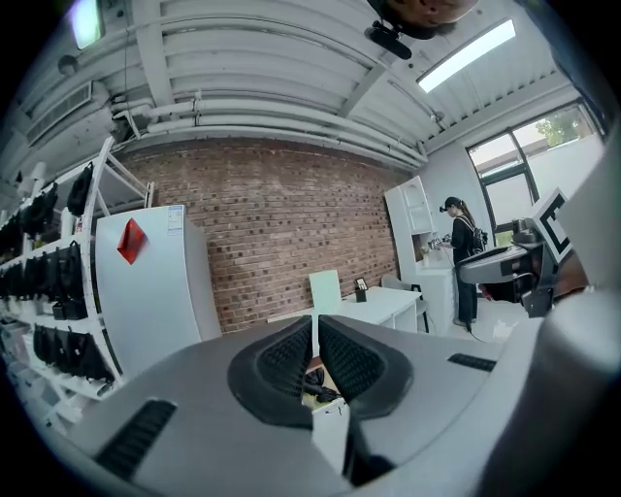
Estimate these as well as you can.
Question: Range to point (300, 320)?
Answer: ~0.10 meters

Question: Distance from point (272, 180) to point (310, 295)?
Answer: ~1.15 meters

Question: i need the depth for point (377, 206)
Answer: ~1.88 meters

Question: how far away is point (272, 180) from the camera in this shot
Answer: ~1.30 meters

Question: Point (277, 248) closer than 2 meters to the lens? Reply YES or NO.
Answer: YES

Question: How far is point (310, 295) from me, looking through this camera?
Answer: ~1.32 meters

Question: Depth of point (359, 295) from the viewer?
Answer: ~1.20 meters

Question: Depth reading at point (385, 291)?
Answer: ~1.35 meters

